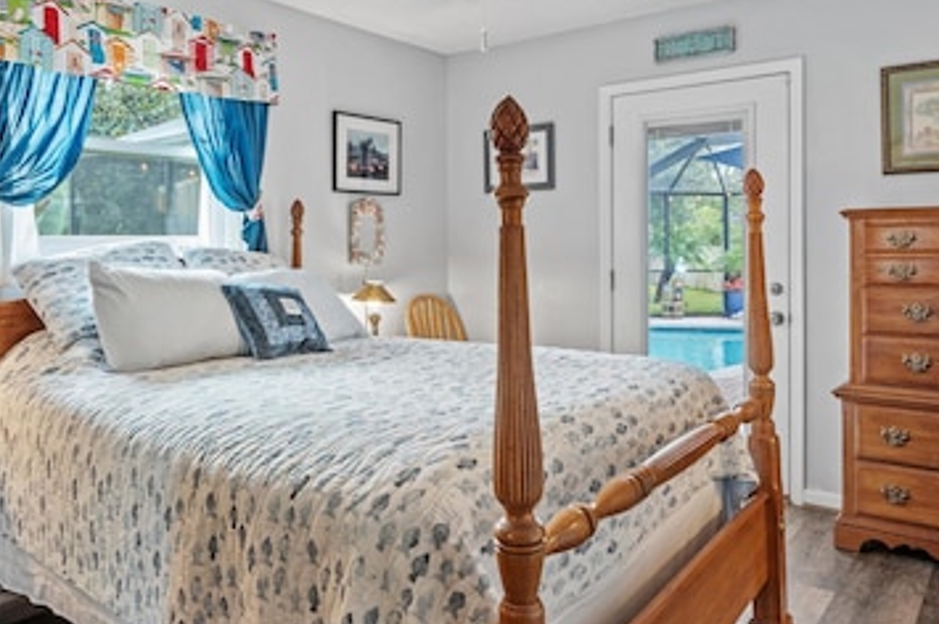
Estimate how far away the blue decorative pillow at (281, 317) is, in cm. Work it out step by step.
Edge pixels: (221, 286), (329, 349)
Physical size ≈ 45.4 cm
Size in pixels = √((329 - 221)² + (349 - 286)²) = 125 px
Focal length ≈ 830 px
Depth = focal length · physical size / size in pixels = 830 · 45.4 / 125 = 301.5 cm
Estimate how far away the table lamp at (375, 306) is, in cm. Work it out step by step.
Edge pixels: (356, 290), (379, 335)
Physical size ≈ 26.6 cm
Size in pixels = √((379 - 356)² + (335 - 290)²) = 51 px
Depth = focal length · physical size / size in pixels = 830 · 26.6 / 51 = 432.9 cm
